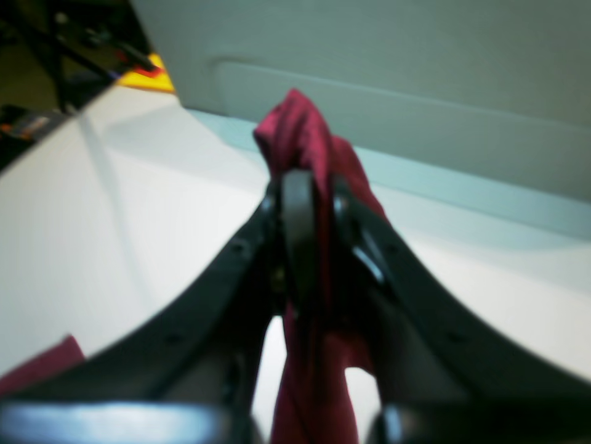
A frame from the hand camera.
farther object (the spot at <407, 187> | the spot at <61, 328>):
spot at <407, 187>
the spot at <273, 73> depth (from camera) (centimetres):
46.4
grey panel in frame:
1.
